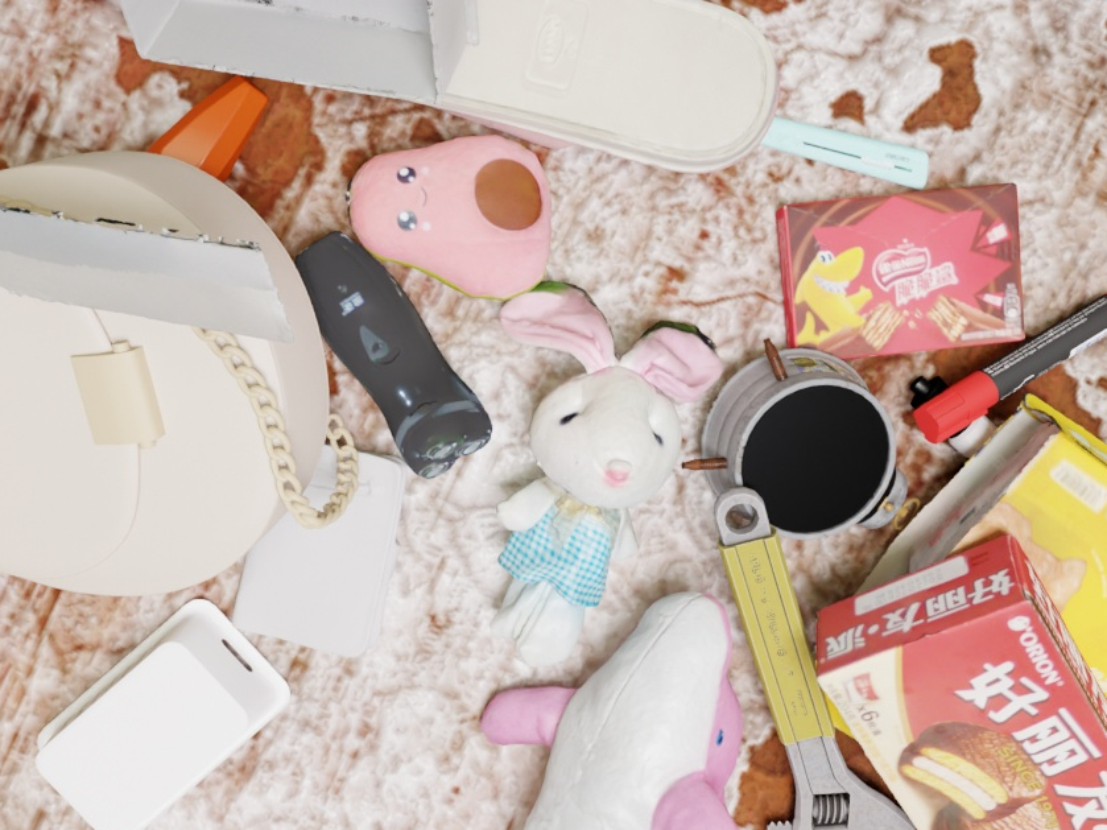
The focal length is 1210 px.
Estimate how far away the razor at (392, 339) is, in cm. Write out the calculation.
Opposite edges: (314, 241), (458, 459)
Real size parallel to the image plane ≈ 13.9 cm
Size in the image = √((458 − 314)² + (459 − 241)²) = 261 px
Depth = focal length × real size / size in the image = 1210 × 13.9 / 261 = 64.4 cm
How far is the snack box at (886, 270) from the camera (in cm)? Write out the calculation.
Opposite edges: (781, 285), (1022, 261)
Real size parallel to the image plane ≈ 13.6 cm
Size in the image = √((1022 − 781)² + (285 − 261)²) = 242 px
Depth = focal length × real size / size in the image = 1210 × 13.6 / 242 = 68.0 cm
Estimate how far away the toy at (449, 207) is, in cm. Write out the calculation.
Opposite edges: (349, 216), (551, 216)
Real size parallel to the image plane ≈ 10.8 cm
Size in the image = 551 − 349 = 202 px
Depth = focal length × real size / size in the image = 1210 × 10.8 / 202 = 64.7 cm
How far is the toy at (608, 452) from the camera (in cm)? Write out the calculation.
Opposite edges: (696, 327), (530, 668)
Real size parallel to the image plane ≈ 20.0 cm
Size in the image = √((696 − 530)² + (668 − 327)²) = 379 px
Depth = focal length × real size / size in the image = 1210 × 20.0 / 379 = 63.9 cm
